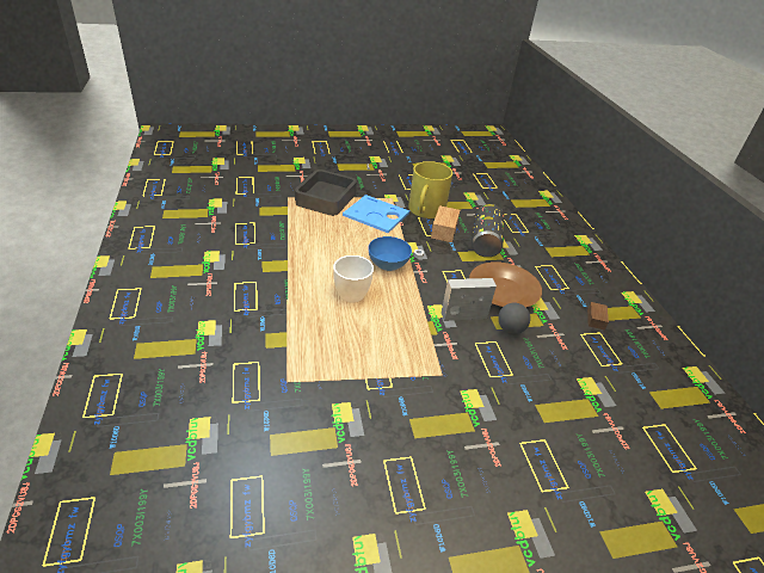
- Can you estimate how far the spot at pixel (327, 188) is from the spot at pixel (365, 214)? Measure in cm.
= 14.4
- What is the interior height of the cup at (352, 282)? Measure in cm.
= 6.1
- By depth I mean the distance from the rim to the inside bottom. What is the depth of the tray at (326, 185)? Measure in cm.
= 2.8
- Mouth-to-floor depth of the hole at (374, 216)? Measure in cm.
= 0.3
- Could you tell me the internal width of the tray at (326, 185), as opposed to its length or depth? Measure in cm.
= 9.5
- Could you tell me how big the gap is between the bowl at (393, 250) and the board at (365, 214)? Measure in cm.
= 7.6
